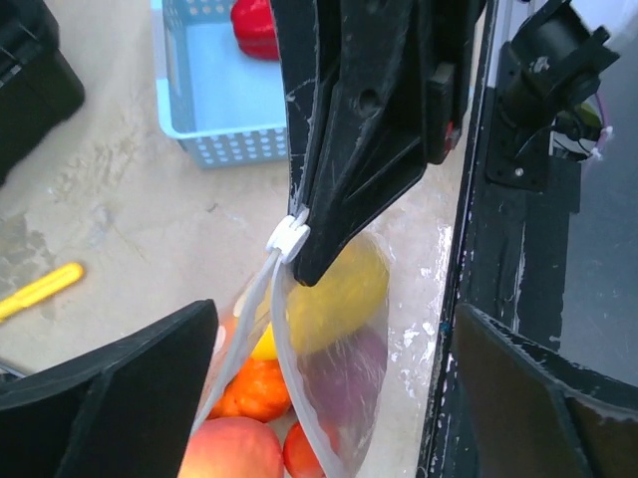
Sideways, where's the red pepper at <248, 19> compared to the fingertips (metres)?
=> left by 0.107
teleop check: sideways distance from claw to the blue basket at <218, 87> (metres)?
=> left by 0.149
Along the approach axis, how far is the red pepper at <248, 19> ahead of the jaws (metres)? Digits only.
=> 0.402
